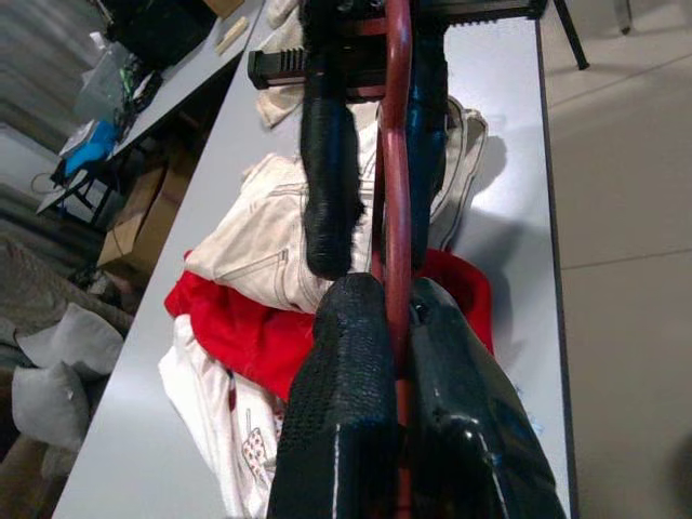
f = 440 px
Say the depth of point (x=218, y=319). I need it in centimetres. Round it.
Roughly 52 cm from the viewpoint.
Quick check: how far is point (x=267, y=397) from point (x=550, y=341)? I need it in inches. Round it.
My estimate is 11 in.
